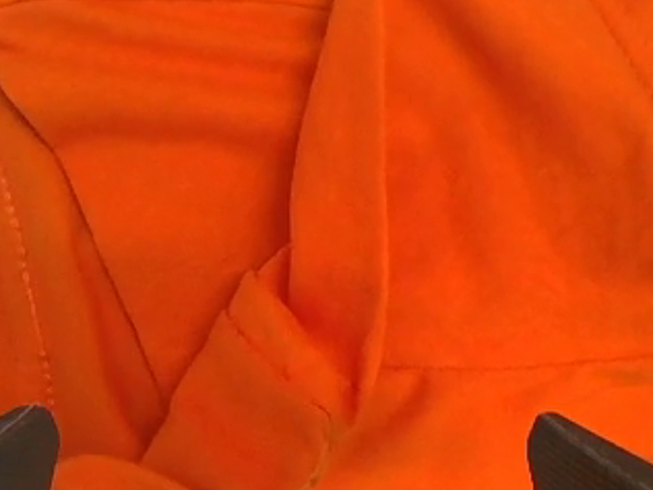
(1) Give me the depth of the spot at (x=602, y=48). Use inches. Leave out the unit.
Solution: 8.4
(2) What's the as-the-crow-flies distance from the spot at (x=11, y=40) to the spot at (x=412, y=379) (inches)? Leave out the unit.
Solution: 5.3
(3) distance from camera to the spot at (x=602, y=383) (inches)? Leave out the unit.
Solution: 8.4
